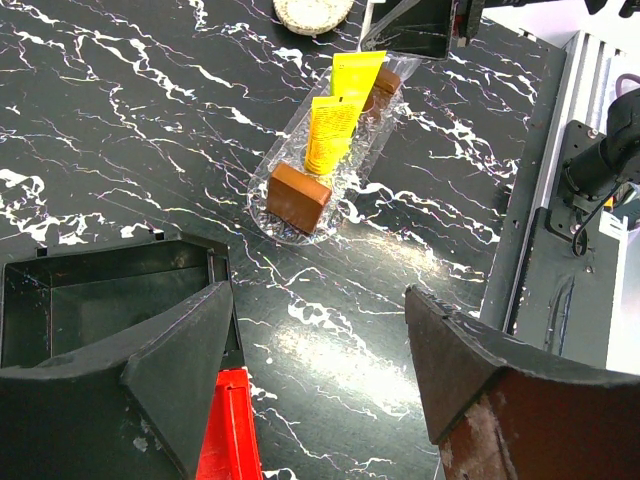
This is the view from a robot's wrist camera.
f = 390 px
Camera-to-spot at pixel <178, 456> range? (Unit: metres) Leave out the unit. 0.096
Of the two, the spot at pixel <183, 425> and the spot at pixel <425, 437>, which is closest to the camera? spot at pixel <183, 425>
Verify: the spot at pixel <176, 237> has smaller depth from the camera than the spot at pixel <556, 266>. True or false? true
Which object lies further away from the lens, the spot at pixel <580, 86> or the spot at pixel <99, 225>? spot at pixel <580, 86>
